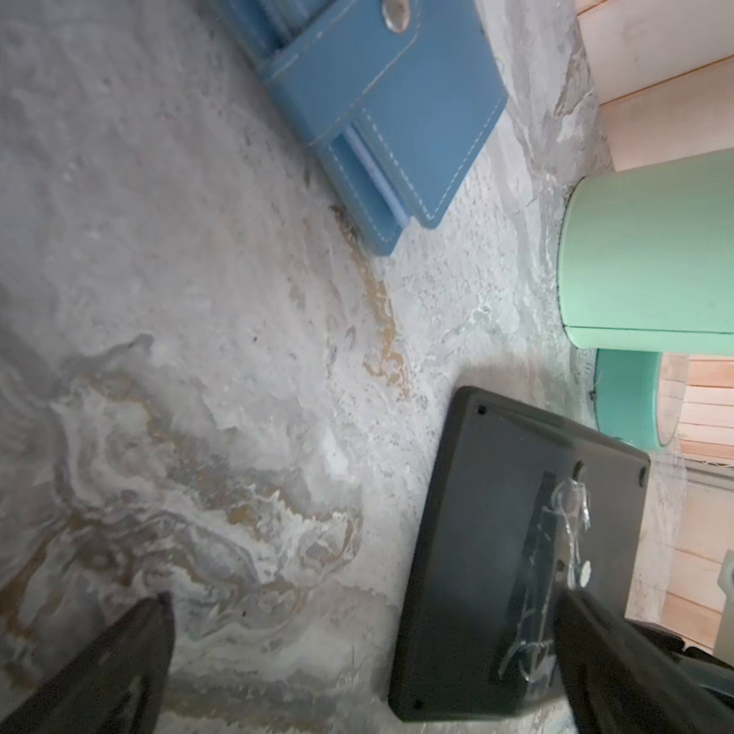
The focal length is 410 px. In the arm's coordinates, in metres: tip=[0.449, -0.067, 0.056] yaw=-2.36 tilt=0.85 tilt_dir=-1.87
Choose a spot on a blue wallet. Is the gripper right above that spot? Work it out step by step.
Blue wallet: at (380, 77)
Spot straight below the gripper: (271, 546)
Offset right in the picture ≈ 0.024 m
Offset up in the picture ≈ 0.124 m
Picture right, in the arm's axes = (cos(yaw), sin(yaw)) = (cos(-2.36), sin(-2.36)) = (-0.710, -0.704)
Picture up, in the arm's axes = (-sin(yaw), cos(yaw)) = (0.704, -0.710)
Move = offset right × picture right + offset up × picture up = 0.024 × (-0.710, -0.704) + 0.124 × (0.704, -0.710) = (0.070, -0.105) m
Goal = tip + move = (0.449, -0.067) + (0.070, -0.105) = (0.519, -0.172) m
Length of the move = √(0.070² + (-0.105)²) = 0.126 m
Lined up (within 0.02 m)? 0.126 ≥ 0.02, so no
